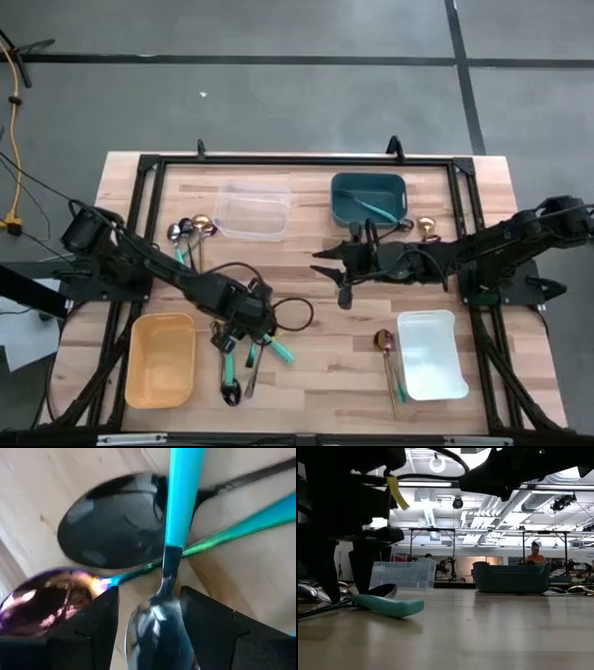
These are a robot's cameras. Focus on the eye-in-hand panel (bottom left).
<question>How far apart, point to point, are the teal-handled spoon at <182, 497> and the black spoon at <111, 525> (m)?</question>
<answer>0.040 m</answer>
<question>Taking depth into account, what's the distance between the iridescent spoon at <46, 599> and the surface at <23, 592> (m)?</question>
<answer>0.015 m</answer>
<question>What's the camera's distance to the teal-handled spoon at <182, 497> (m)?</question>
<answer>0.091 m</answer>
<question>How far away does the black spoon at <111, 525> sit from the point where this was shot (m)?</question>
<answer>0.107 m</answer>
